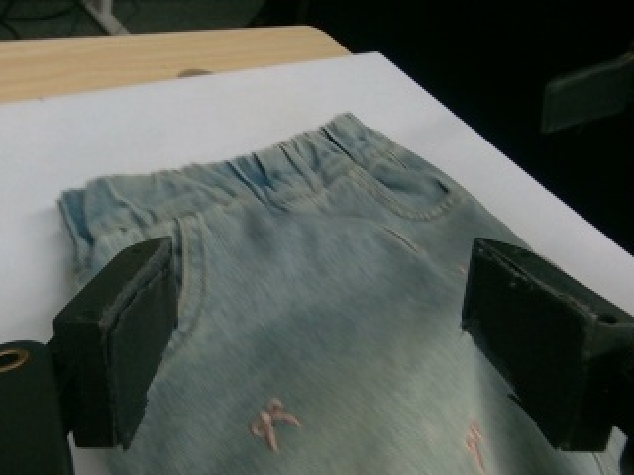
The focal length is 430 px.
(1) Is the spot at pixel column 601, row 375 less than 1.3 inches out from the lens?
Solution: no
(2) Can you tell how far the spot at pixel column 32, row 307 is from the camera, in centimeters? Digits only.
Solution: 18.2
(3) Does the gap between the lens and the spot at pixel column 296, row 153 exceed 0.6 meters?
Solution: no
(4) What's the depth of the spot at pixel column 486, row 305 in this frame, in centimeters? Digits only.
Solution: 9.3
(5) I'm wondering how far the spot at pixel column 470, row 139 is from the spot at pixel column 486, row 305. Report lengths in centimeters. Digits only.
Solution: 42.2
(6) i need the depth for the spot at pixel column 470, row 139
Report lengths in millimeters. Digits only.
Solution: 476
